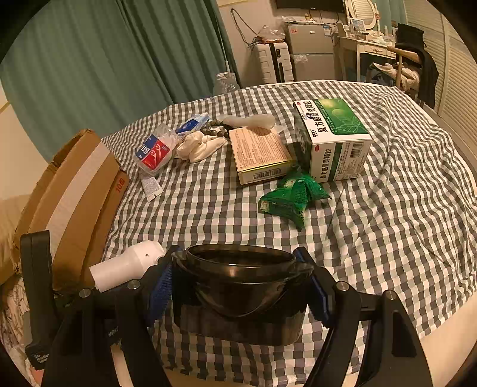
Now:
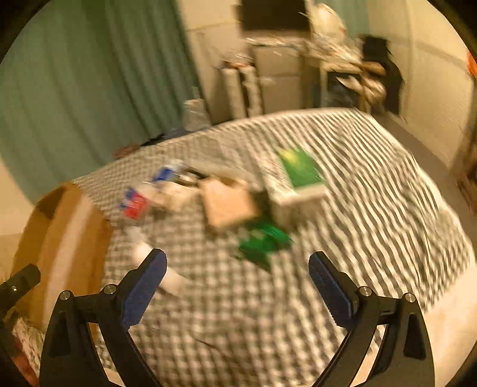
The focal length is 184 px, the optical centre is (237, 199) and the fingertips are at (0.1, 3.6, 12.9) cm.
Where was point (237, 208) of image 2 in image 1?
[267, 155]
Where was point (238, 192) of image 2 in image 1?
[269, 140]
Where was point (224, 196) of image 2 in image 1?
[253, 143]
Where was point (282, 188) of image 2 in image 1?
[321, 131]
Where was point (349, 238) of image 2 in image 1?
[390, 202]
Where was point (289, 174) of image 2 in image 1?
[329, 118]
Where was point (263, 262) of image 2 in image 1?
[293, 218]
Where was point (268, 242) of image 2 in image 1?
[302, 192]
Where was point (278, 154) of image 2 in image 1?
[316, 101]
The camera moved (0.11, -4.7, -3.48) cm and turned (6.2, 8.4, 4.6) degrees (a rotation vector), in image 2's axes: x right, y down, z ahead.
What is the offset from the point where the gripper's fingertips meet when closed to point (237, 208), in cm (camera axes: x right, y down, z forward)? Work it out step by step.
Match in image 1: (267, 155)
Lens distortion: small
Without the rotation = (267, 155) rotated by (-6.2, -8.4, -4.6) degrees = (237, 175)
Shift in y = 175 − 208 = -33 px
Pixels from centre = 175 − 199 = -24 px
Depth = (focal length × move down − pixels from centre × move ahead) ÷ shift = (184 × (-4.7) − (-24) × (-3.48)) ÷ (-33) = (-864.8 − 83.52) ÷ (-33) = -948.32 ÷ (-33) = 28.7 cm
Right of the camera = (x − centre x) × depth ÷ focal length = (237 − 237) × 28.7 ÷ 184 = 0.0 cm
Down from the camera = (y − centre y) × depth ÷ focal length = (208 − 199) × 28.7 ÷ 184 = 1.4 cm
From the fingertips = (right, down, depth) − fingertips = (0.0, 1.4, 28.7) − (0.1, 3.6, 12.9) = (-0.1, -2.2, 15.8) cm
Between the fingers? no
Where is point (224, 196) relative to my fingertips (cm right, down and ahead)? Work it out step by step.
Match in image 1: (253, 143)
Lens distortion: small
Without the rotation = (253, 143) rotated by (-6.2, -8.4, -4.6) degrees = (222, 164)
Shift in y = 164 − 196 = -32 px
Pixels from centre = 164 − 199 = -35 px
Depth = (focal length × move down − pixels from centre × move ahead) ÷ shift = (184 × (-4.7) − (-35) × (-3.48)) ÷ (-32) = (-864.8 − 121.8) ÷ (-32) = -986.6 ÷ (-32) = 30.8 cm
Right of the camera ≈ -2.3 cm
Down from the camera ≈ -0.6 cm
From the fingertips = (right, down, depth) − fingertips = (-2.3, -0.6, 30.8) − (0.1, 3.6, 12.9) = (-2.4, -4.2, 17.9) cm
Between the fingers? no
